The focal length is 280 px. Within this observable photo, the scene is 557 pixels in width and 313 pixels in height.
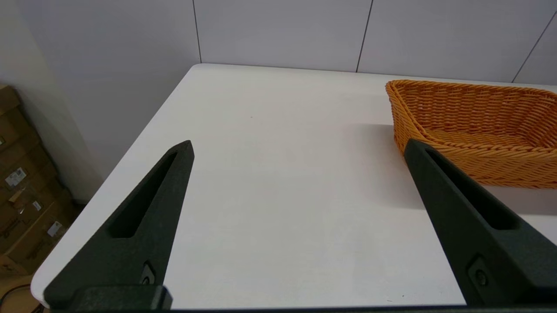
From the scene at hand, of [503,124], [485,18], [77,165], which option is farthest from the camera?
[77,165]

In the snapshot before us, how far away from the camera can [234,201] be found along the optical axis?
0.363 meters

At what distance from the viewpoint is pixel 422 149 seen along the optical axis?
10.8 cm

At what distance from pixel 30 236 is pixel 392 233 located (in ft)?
3.925

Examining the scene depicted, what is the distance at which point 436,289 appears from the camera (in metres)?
0.290

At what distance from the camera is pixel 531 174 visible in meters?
0.384

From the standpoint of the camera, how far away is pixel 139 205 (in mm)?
84

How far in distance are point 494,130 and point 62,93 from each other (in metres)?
1.064

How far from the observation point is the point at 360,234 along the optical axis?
337 millimetres

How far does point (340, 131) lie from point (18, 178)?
40.84 inches

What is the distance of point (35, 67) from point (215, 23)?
1.805ft

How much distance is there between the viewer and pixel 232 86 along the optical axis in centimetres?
61.3

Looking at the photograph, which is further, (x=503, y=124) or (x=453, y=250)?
(x=503, y=124)

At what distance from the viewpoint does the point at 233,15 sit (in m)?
0.640

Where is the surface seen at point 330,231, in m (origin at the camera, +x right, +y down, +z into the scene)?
(0.058, 0.085, 0.338)

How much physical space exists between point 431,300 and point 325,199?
0.161m

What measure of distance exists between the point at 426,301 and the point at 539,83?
792mm

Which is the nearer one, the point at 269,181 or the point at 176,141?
the point at 269,181

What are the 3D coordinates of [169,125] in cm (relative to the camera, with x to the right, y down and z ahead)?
(-19.5, -6.0, 48.3)

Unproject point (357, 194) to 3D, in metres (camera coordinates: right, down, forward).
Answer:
(0.103, 0.047, 0.389)

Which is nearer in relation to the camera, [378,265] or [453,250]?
[453,250]

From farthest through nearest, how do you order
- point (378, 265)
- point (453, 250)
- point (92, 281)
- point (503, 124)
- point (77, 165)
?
point (77, 165) > point (503, 124) > point (378, 265) > point (453, 250) > point (92, 281)

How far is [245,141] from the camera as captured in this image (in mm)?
464
